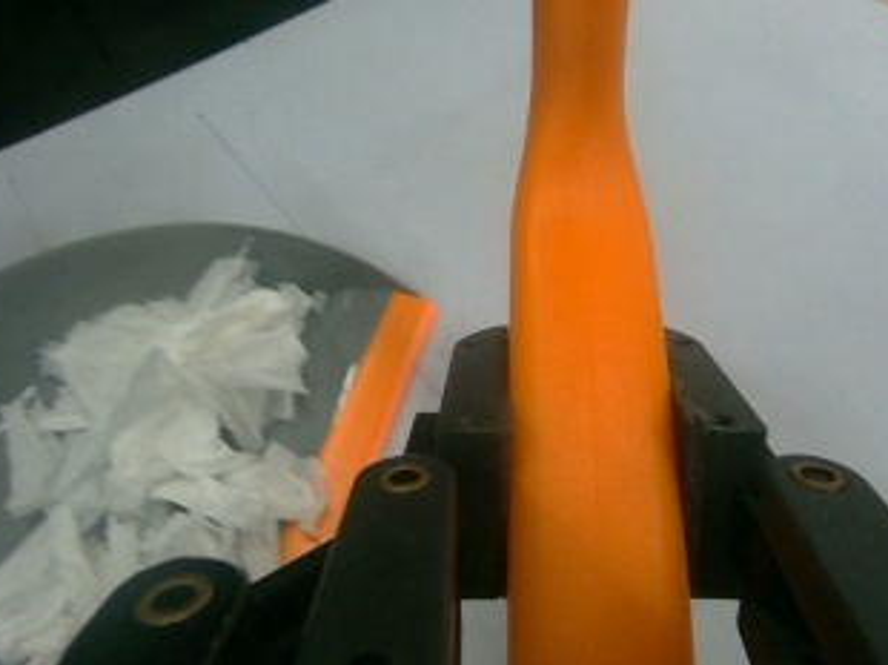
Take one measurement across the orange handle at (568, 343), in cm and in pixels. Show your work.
Real size ~ 2.2 cm
Edges: (515, 345), (663, 340)
Size in pixels = sqrt((663 - 515)**2 + (345 - 340)**2) = 148 px
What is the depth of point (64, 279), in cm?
25.0
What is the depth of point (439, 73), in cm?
31.5
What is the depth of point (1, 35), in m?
0.717
